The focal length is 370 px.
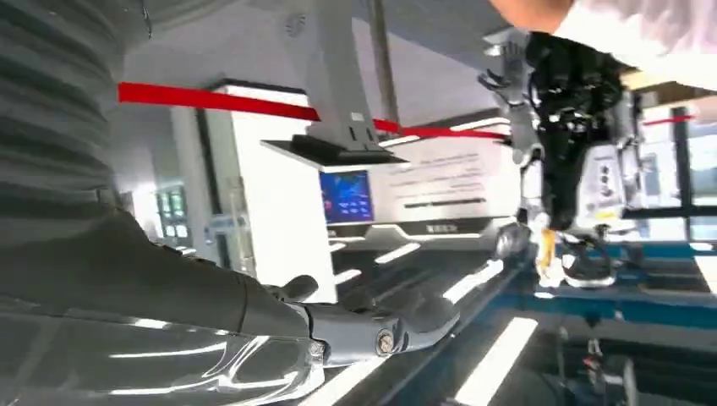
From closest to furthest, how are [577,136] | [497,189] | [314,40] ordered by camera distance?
[314,40]
[577,136]
[497,189]

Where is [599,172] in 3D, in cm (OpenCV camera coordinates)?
(105.5, -14.7, 159.0)

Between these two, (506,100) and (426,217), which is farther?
(426,217)

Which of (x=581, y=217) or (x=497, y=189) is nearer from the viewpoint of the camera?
(x=581, y=217)

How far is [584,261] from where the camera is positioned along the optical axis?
1734 millimetres

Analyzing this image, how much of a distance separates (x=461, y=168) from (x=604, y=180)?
597.2cm

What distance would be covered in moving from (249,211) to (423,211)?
542.7cm

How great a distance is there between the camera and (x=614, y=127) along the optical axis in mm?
1671

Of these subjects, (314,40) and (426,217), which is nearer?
(314,40)

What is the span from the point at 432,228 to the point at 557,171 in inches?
250.49

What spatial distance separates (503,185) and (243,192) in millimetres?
5445

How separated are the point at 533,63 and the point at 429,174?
20.461 feet

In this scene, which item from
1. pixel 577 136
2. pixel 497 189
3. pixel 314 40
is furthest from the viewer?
pixel 497 189

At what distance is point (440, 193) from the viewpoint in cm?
774.8

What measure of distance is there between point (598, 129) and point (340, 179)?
7612 millimetres

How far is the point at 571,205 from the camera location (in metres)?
1.607

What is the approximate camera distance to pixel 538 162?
61.82 inches

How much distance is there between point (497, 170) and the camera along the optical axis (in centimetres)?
706.3

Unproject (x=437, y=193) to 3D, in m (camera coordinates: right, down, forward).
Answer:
(1.671, -0.266, 7.796)

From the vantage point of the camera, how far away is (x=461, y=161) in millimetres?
7426

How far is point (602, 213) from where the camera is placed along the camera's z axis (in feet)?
5.218

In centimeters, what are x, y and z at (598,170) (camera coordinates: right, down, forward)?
(104.7, -15.5, 159.0)

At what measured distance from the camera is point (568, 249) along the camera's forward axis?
175.5 centimetres
